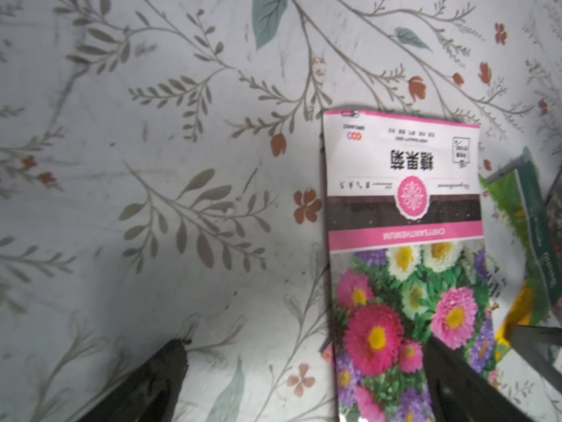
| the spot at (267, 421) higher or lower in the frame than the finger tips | lower |
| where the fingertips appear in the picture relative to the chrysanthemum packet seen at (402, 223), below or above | below |
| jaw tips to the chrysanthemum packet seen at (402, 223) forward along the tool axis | 6 cm |
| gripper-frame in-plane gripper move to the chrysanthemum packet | right: 6 cm / up: 2 cm |
